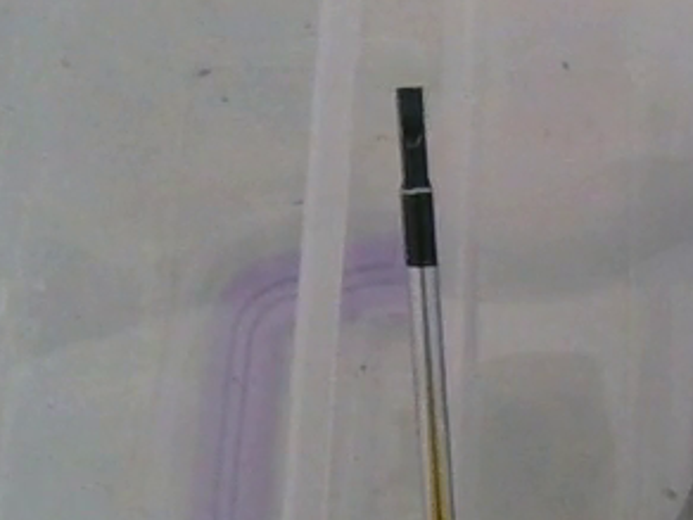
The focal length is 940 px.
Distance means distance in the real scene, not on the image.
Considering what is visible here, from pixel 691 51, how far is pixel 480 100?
5.8 centimetres

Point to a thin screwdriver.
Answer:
(428,402)

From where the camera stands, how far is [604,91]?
0.801ft

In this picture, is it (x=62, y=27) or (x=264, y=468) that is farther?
(x=62, y=27)

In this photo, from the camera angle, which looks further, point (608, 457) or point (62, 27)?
point (62, 27)

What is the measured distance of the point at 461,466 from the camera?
23.0 cm

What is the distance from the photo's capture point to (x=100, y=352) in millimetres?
251

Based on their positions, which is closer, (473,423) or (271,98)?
(473,423)

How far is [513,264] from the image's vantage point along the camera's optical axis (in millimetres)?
239

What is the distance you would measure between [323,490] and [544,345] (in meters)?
0.067

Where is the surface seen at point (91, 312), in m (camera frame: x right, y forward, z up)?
(-0.066, 0.254, -0.014)

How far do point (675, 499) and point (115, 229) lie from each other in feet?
0.529

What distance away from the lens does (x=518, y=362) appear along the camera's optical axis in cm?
23.3

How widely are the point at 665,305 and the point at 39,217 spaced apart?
0.168 metres

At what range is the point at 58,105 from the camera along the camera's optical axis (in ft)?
0.876

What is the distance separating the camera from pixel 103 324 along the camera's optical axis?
0.828 ft

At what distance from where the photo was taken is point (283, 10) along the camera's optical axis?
263mm

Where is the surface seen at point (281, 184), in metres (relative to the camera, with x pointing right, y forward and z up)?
(-0.017, 0.253, 0.020)
